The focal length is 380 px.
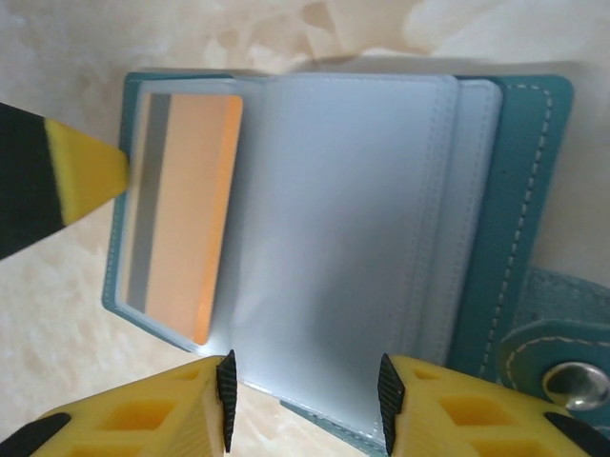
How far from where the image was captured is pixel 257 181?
0.119 metres

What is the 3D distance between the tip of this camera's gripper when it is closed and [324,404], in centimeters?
2.7

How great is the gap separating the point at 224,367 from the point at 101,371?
134 mm

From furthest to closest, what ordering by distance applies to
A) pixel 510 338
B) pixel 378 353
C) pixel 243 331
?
pixel 243 331 → pixel 378 353 → pixel 510 338

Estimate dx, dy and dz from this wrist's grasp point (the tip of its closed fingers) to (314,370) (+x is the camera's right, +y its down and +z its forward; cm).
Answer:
(0.2, 0.7, 2.0)

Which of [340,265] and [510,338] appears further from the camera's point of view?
[340,265]

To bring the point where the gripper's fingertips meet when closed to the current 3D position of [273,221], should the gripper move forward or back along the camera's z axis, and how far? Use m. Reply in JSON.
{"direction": "forward", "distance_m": 0.024}

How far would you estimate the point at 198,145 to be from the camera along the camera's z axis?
0.422ft

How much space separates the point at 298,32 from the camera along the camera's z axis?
0.121m

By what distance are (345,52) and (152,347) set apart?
0.463ft

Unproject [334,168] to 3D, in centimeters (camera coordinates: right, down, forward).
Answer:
(0.8, -1.8, 10.5)

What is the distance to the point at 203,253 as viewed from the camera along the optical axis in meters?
0.128

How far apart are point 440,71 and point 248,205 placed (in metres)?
0.069

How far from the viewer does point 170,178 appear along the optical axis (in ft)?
0.451

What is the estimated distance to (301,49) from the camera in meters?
0.120

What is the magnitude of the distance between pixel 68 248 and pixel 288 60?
0.157 metres

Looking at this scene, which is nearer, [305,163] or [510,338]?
[510,338]

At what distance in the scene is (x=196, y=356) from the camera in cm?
15.0

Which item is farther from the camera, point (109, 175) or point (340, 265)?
point (109, 175)

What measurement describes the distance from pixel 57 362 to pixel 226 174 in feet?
0.555

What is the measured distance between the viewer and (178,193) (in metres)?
0.135

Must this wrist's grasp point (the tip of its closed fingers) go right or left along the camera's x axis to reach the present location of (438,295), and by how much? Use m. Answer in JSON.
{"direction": "right", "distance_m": 0.033}

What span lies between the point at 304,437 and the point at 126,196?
116 mm

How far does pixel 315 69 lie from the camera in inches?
4.65

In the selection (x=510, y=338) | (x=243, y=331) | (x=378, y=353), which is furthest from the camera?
(x=243, y=331)

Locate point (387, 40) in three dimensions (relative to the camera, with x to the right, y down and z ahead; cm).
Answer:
(2.3, -5.5, 10.6)

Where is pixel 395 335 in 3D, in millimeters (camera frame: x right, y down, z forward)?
(24, 28, 100)
